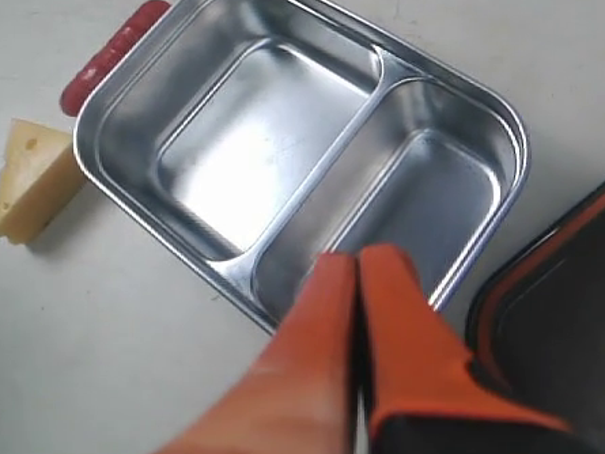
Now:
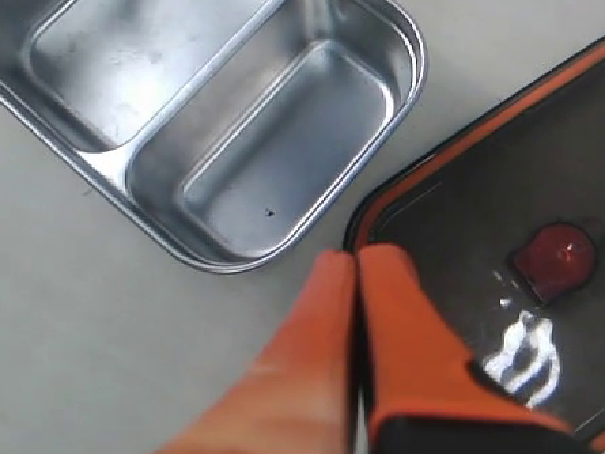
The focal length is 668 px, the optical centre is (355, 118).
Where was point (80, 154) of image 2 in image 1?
[209, 263]
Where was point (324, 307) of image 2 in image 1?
on the gripper
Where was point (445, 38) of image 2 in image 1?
[545, 115]
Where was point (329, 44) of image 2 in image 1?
[429, 132]
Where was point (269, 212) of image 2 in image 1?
hidden
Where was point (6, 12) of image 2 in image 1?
[135, 136]
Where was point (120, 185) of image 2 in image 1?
[246, 291]
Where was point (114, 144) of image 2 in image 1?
[239, 251]
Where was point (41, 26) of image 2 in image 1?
[165, 144]
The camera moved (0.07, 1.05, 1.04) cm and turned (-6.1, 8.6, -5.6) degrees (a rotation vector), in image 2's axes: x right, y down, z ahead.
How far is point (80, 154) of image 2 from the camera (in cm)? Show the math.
Match in image 1: (209, 263)
Lens distortion: small
Corrected for the turn = (209, 263) rotated by (6.1, -8.6, 5.6) degrees = (92, 175)
Parallax in y = 175 − 154 = 21 px
Pixels from centre = 175 − 118 = 57 px
Depth = (focal length × move down − pixels from centre × move ahead) / parallax = (668 × 1.05 − 57 × 1.04) / 21 = (701.4 − 59.28) / 21 = 642.12 / 21 = 30.6 cm
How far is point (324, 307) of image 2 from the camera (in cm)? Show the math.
Match in image 1: it moves with the camera, so can't triangulate
Depth by eye ≈ 9.3 cm
